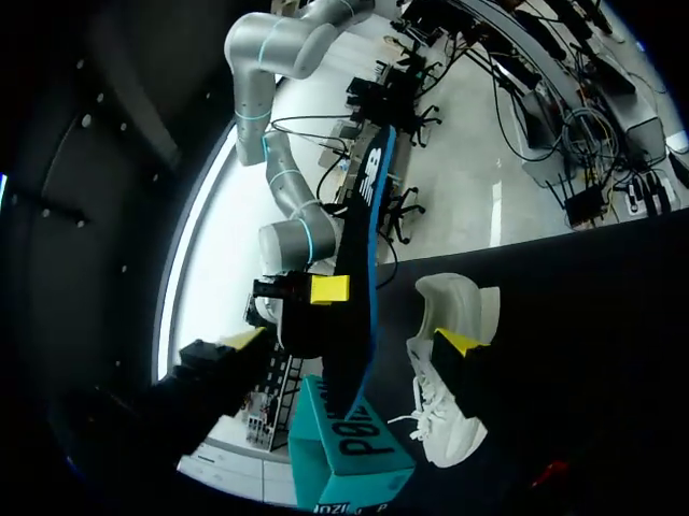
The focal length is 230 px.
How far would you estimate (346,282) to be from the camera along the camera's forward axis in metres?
0.187

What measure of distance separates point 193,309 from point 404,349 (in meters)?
3.343

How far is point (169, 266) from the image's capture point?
2216 millimetres

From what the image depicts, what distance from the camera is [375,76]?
12.232 ft

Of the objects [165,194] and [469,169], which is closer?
[469,169]

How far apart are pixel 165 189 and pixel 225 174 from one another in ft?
3.319

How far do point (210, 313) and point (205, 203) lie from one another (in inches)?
63.41

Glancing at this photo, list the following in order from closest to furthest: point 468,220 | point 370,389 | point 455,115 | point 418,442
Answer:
1. point 418,442
2. point 370,389
3. point 468,220
4. point 455,115

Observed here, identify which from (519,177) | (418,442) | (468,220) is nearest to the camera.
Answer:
(418,442)

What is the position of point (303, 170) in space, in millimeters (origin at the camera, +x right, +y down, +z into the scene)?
(-688, -1265, 3258)

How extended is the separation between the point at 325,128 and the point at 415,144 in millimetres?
1559

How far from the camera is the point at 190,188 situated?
258.3cm

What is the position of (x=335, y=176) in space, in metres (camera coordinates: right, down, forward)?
(-0.198, -1.180, 3.365)

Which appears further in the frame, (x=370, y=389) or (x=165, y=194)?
(x=165, y=194)

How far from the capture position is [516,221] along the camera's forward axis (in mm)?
1016

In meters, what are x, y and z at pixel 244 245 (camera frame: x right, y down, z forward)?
(-1.444, -0.107, 2.948)

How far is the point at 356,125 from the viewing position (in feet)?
10.405

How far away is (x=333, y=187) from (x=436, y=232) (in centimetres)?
197.7

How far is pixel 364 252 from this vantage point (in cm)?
16.7

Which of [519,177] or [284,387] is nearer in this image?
[519,177]

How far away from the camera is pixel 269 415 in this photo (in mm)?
2562

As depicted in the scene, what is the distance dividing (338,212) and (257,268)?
5.191ft

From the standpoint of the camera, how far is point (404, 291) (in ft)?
1.826
